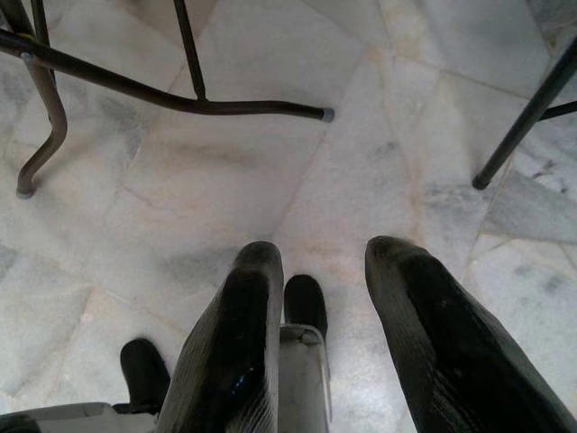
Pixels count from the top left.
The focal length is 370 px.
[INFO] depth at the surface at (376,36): 70 cm
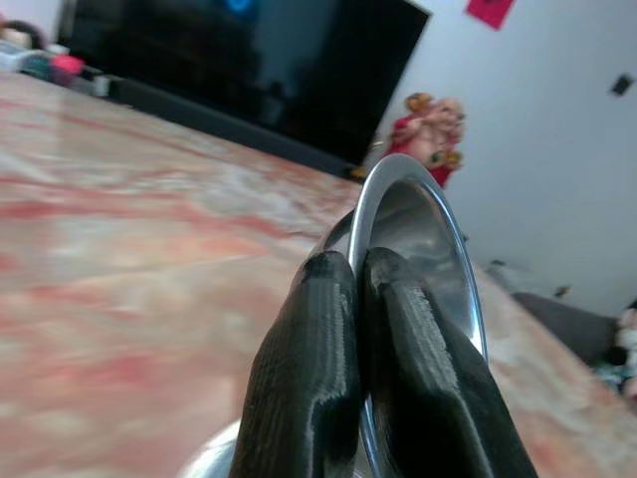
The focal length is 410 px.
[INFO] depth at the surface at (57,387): 21 cm
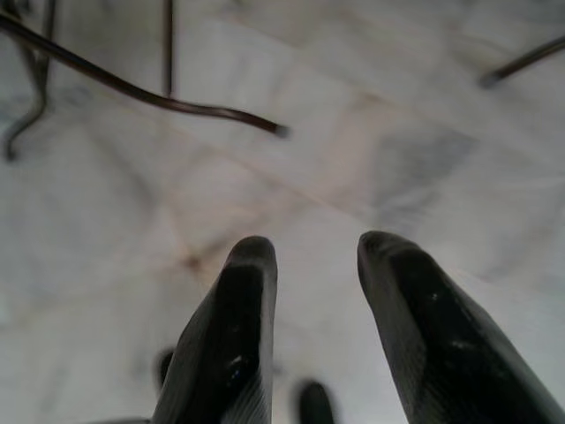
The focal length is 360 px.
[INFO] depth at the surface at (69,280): 76 cm
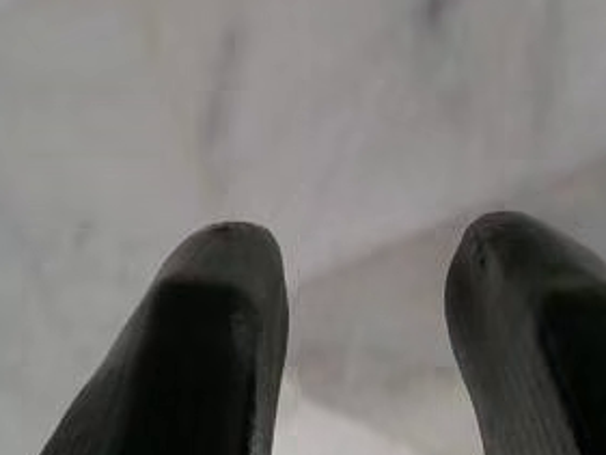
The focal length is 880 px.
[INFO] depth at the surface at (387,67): 68 cm
